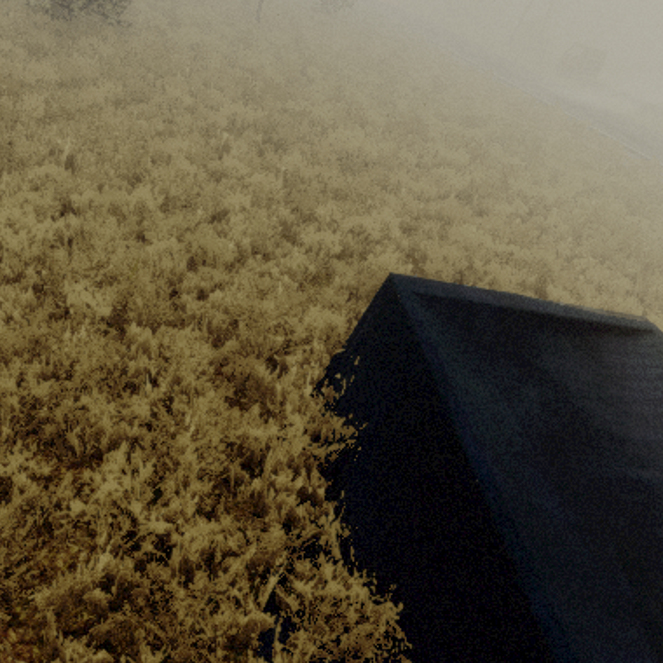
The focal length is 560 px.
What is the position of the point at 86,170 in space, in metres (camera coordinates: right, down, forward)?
(-3.28, -2.19, 7.37)

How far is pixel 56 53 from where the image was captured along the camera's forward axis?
11.0 meters

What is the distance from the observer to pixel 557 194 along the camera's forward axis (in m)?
11.7

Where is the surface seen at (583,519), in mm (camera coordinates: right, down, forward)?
(1615, 1177, 3671)

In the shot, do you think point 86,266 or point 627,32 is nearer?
point 86,266

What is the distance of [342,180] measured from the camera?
32.0ft

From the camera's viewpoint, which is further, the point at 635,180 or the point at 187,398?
the point at 635,180

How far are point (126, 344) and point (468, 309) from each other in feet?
10.2

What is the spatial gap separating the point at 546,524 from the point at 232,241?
469 cm

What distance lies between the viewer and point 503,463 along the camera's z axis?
353 centimetres

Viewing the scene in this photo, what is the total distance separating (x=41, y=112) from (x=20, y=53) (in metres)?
2.93

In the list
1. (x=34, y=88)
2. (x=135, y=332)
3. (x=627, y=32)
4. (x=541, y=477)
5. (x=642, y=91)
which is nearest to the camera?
(x=541, y=477)

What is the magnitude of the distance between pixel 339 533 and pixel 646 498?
220cm

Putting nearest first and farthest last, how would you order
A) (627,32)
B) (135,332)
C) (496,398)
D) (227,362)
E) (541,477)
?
1. (541,477)
2. (496,398)
3. (135,332)
4. (227,362)
5. (627,32)

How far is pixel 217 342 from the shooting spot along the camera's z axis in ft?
19.1

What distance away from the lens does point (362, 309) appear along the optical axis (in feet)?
21.0

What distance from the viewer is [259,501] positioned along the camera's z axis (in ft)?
14.6

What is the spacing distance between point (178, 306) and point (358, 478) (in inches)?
113

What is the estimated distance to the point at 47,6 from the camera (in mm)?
11777

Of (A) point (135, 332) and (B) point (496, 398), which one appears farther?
(A) point (135, 332)

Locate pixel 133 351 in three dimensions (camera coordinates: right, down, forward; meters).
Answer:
(-1.77, 0.15, 5.07)

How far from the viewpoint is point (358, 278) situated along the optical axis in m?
6.95

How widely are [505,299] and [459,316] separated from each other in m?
0.58
